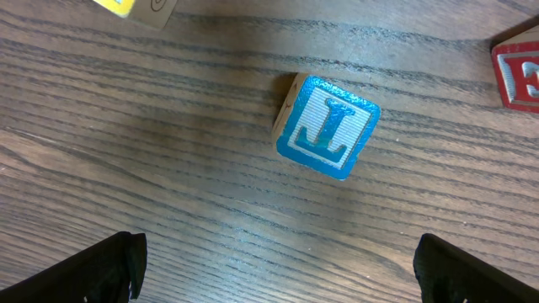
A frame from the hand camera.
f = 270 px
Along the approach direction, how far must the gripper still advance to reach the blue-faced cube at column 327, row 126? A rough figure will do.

Around 0.02 m forward.

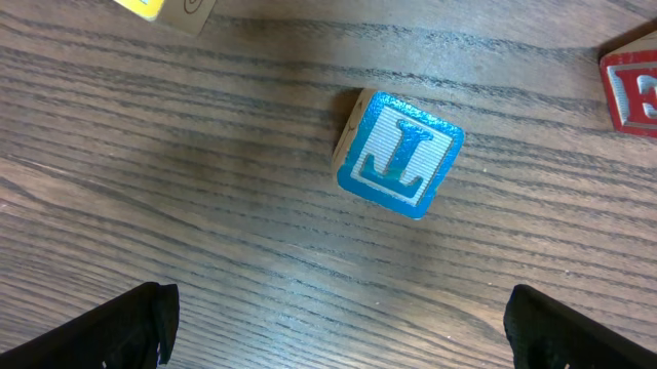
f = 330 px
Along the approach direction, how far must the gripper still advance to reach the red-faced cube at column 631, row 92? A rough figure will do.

Around 0.04 m forward.

